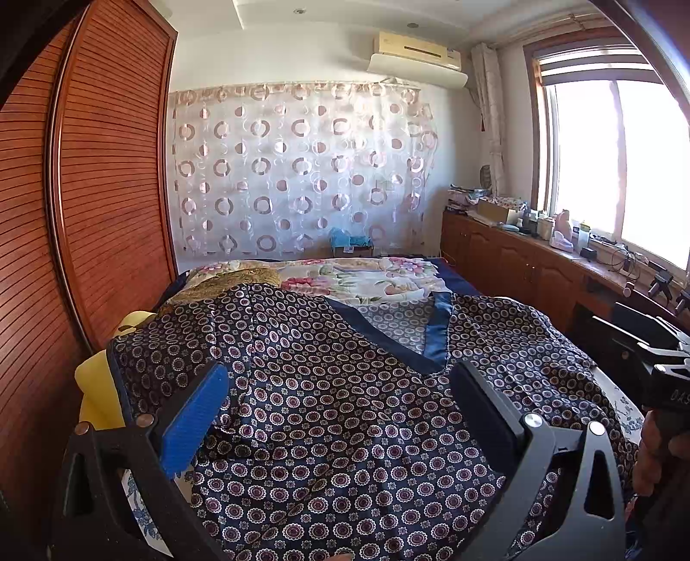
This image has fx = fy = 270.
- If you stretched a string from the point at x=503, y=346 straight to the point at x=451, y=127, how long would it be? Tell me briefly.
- Roughly 2.23 meters.
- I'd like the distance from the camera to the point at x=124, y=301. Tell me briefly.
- The camera is 0.73 meters from the point at x=124, y=301.
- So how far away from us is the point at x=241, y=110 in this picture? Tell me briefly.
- I'd estimate 1.61 meters.
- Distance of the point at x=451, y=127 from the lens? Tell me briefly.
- That's 1.84 meters.
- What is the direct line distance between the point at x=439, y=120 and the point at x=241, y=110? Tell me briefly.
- 1.61 meters or so.
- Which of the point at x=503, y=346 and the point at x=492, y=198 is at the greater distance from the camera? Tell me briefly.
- The point at x=492, y=198 is more distant.
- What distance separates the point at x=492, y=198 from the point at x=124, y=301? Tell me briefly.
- approx 2.32 meters
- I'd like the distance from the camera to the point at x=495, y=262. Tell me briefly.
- Looks like 1.57 meters.
